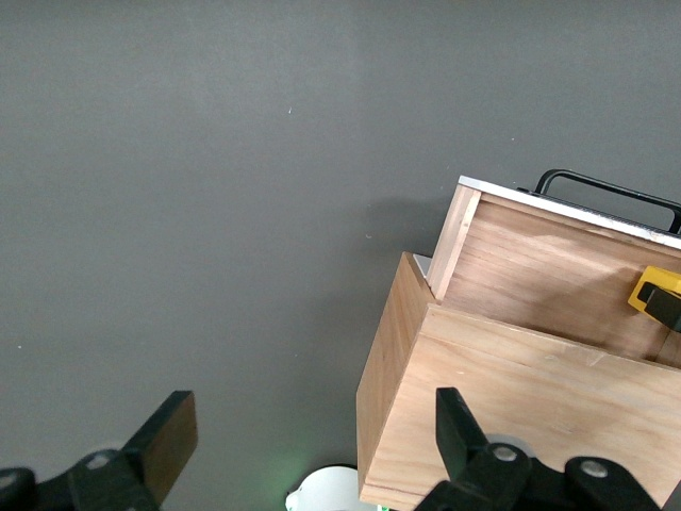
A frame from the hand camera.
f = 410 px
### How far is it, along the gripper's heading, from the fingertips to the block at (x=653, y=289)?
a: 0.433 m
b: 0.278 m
b: 0.278 m

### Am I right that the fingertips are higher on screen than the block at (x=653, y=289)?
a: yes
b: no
b: no

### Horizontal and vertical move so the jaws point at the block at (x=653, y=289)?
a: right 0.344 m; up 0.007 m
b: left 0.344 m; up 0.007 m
a: right 0.344 m; up 0.007 m

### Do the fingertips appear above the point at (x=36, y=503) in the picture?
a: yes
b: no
a: yes

